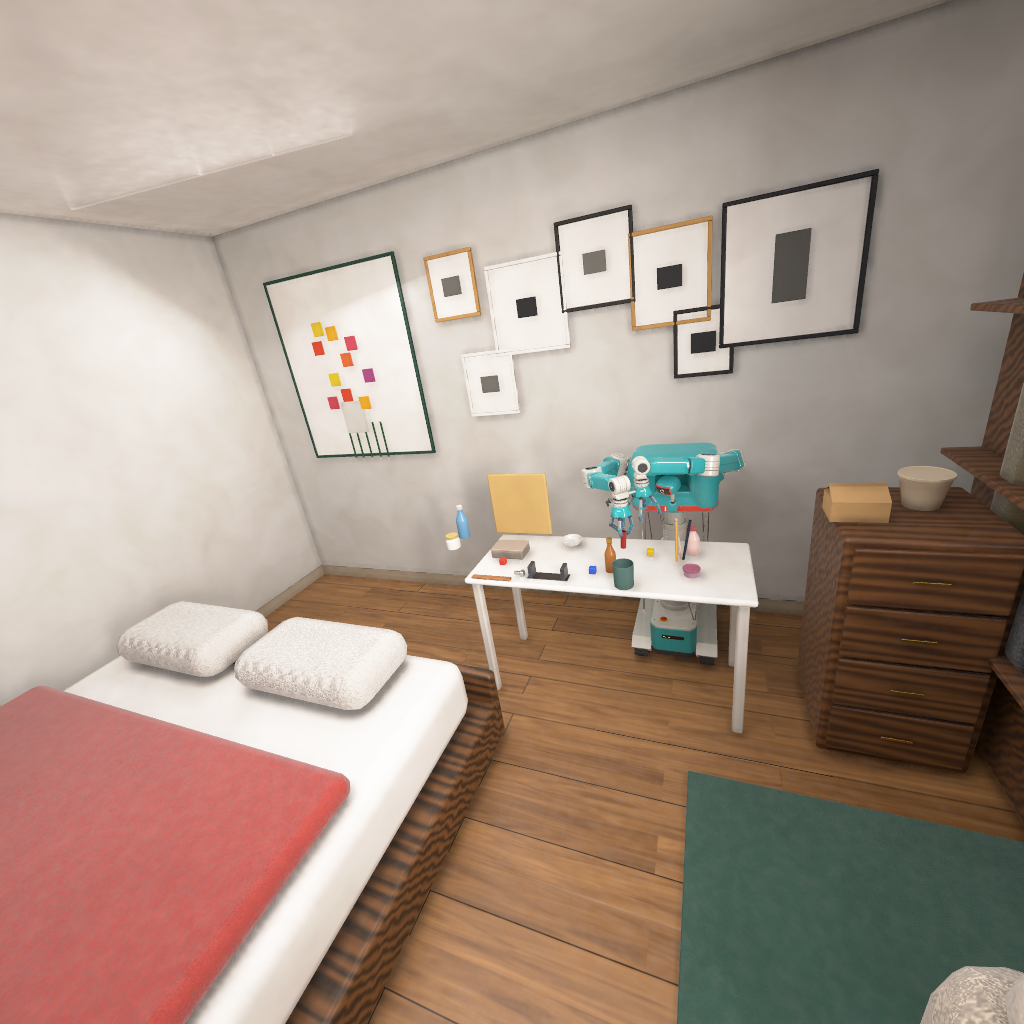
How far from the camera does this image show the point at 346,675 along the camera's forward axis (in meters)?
1.792

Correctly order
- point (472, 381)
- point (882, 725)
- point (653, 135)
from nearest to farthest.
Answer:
point (882, 725), point (653, 135), point (472, 381)

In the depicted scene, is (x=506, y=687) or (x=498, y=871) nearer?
(x=498, y=871)

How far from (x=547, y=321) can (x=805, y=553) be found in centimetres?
197.5

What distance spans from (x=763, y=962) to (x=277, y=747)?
1717mm

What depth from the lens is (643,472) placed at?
1.942m

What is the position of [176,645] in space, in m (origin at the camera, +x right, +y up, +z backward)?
(-1.567, -0.623, -2.166)

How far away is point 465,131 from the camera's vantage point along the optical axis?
7.096 feet

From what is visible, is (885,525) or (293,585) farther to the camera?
(293,585)

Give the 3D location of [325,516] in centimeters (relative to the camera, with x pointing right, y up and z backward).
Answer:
(-158.2, -3.8, -393.4)

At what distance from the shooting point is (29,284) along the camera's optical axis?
2.370 m

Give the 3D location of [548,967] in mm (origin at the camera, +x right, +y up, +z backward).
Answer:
(113, -1411, -1437)

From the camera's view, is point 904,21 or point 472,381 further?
point 472,381

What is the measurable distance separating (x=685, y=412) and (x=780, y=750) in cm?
169.2

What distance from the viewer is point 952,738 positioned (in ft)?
5.672

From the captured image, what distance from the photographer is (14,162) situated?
5.951 feet

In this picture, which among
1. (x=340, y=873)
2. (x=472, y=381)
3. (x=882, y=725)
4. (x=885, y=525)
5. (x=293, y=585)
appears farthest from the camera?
(x=293, y=585)

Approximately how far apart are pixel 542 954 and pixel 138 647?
2191mm

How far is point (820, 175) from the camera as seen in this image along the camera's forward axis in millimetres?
1998

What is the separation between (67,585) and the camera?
8.295 feet

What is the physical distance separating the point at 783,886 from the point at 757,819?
0.731 feet

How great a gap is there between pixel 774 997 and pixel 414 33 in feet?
9.851

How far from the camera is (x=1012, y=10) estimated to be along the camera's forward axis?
5.411 ft
